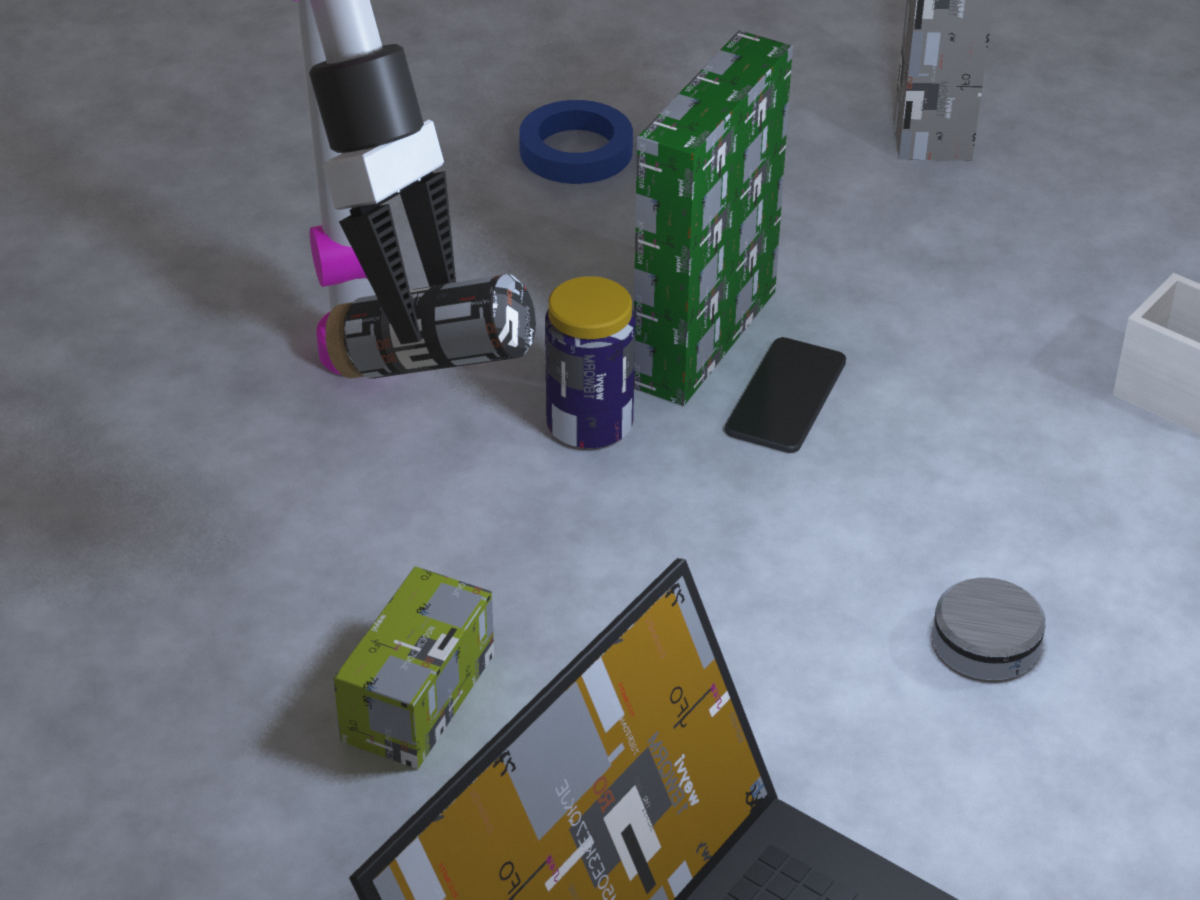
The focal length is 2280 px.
[INFO] estimated depth of the can seen at (988, 628): 1.76 metres
[INFO] the box seen at (414, 667) distance from lens: 1.68 metres
[INFO] range the point at (454, 115) to the point at (697, 669): 0.93 metres
